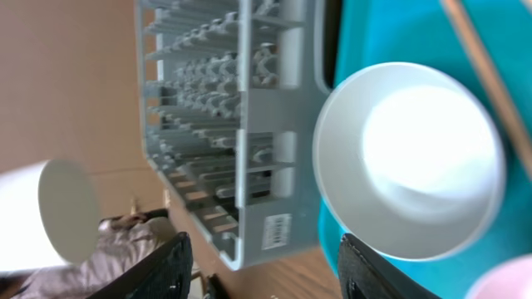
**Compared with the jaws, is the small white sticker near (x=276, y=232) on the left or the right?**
From what I can see, right.

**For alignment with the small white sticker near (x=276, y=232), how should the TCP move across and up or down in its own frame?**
The in-plane displacement from the gripper axis to the small white sticker near (x=276, y=232) amounts to 0.011 m to the right and 0.100 m down.

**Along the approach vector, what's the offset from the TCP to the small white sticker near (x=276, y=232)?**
The small white sticker near (x=276, y=232) is 0.119 m ahead.

